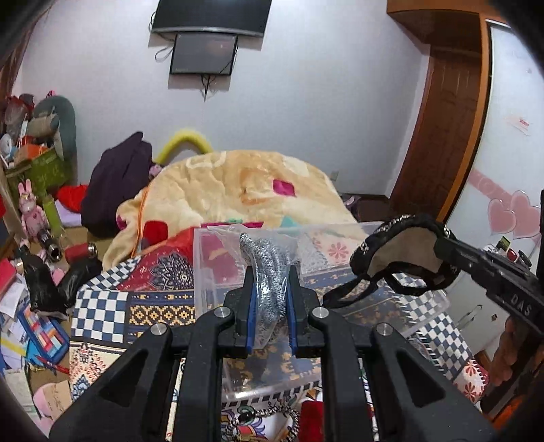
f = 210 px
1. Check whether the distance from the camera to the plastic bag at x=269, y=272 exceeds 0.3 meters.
No
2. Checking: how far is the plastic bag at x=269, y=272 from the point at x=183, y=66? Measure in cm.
~136.8 centimeters
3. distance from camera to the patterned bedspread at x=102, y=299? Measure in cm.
Approximately 17.8 centimeters.
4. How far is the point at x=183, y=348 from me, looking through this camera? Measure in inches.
2.4 inches or so.
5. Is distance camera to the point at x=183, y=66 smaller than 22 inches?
No
